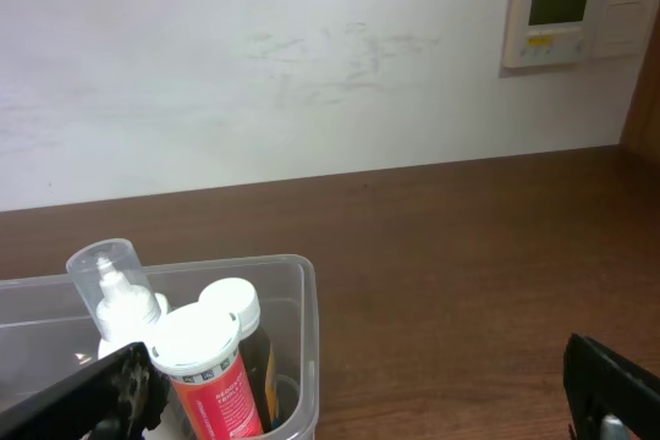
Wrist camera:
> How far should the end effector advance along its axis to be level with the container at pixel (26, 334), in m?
0.140
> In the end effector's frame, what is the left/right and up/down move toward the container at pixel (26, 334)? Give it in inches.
left 8.6, down 4.5
